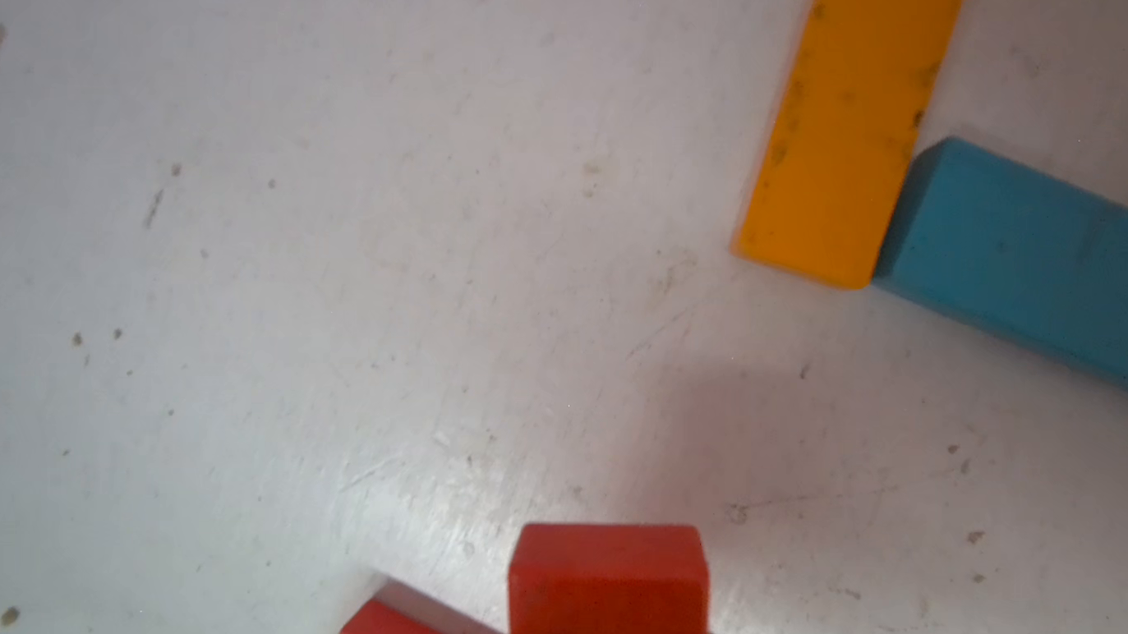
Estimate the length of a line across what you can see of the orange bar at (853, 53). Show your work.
True size ≈ 2.8 cm
Endpoints: (801, 36), (935, 80)
Size in the image = sqrt((935 - 801)^2 + (80 - 36)^2) = 141 px
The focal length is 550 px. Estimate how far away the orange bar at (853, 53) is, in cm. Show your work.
Depth = focal length * true size / size in the image = 550 * 2.8 / 141 = 10.9 cm
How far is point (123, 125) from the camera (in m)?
0.137
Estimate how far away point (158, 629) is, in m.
0.149
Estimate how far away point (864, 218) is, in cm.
11.4
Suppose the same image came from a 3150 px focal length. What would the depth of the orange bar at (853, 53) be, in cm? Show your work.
Depth = focal length * true size / size in the image = 3150 * 2.8 / 141 = 62.6 cm
